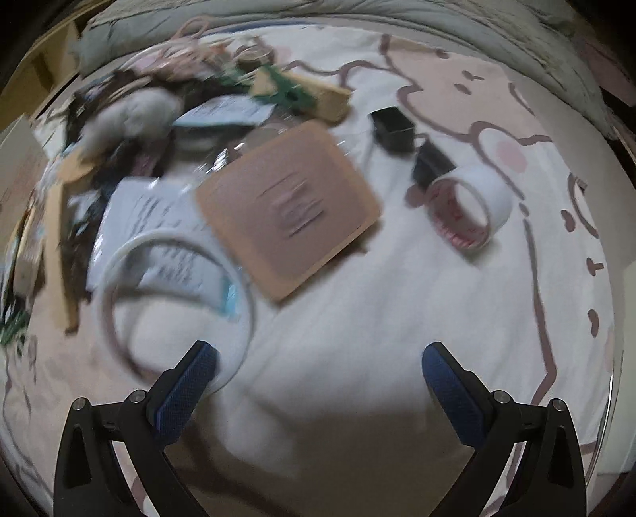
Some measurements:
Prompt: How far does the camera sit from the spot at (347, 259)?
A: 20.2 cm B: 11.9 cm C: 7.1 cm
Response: B

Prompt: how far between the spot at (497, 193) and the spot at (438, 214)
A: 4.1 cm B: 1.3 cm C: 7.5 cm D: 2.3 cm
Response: A

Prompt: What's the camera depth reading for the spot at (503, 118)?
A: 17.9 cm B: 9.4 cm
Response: A

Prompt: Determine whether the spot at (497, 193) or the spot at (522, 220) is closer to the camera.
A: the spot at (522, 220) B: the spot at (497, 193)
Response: B

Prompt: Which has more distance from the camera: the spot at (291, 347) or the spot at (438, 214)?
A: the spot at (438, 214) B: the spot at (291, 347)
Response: A

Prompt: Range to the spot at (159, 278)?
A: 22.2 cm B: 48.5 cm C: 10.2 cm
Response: C

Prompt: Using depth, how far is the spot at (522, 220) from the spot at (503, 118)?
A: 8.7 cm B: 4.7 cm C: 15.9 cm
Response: C

